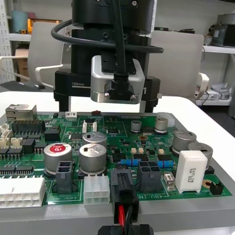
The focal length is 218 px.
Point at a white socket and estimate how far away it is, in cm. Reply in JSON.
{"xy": [97, 189], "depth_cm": 11.7}
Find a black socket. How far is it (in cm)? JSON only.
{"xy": [148, 170], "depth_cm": 13.1}
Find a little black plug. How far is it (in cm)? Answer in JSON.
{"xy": [123, 189], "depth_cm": 11.5}
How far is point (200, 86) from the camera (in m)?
1.636
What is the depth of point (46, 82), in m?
1.614
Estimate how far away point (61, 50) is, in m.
1.594
